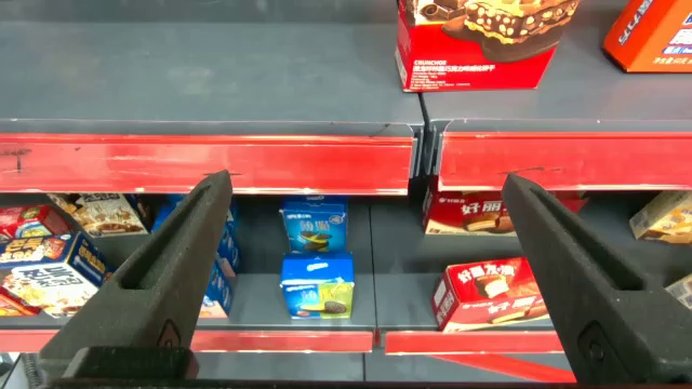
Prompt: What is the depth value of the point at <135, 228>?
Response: 62.1 centimeters from the camera.

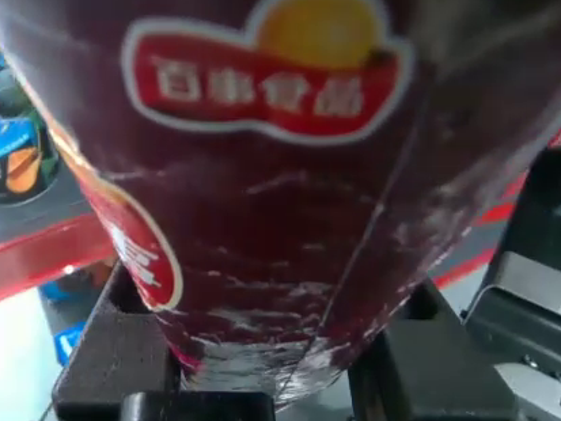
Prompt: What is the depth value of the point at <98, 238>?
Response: 31.6 centimeters from the camera.

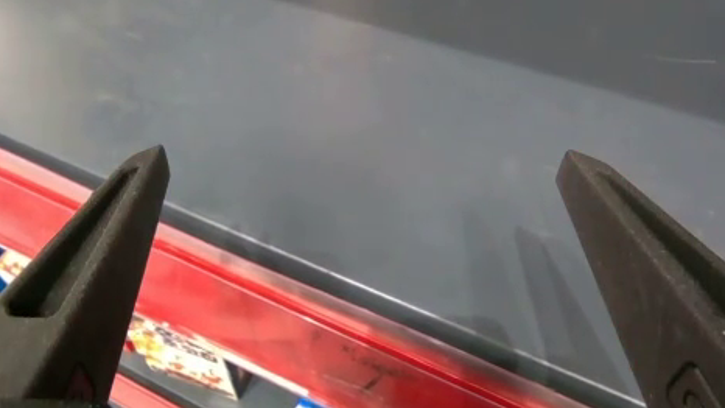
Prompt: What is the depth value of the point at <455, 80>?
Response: 21.8 centimeters from the camera.

